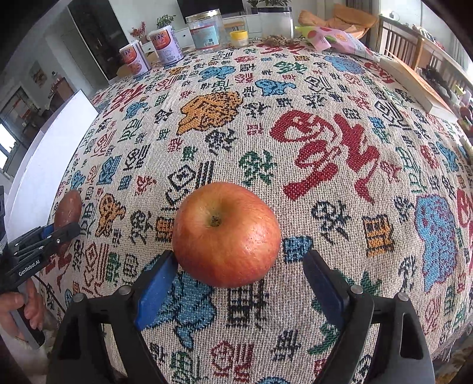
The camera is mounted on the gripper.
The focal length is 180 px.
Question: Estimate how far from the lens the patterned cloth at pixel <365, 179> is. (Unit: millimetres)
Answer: around 141 mm

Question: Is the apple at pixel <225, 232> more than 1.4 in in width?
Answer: yes

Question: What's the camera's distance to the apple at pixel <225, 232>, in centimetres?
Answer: around 9.1 cm

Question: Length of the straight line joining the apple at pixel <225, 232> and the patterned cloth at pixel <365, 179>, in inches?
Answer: around 5.5 in

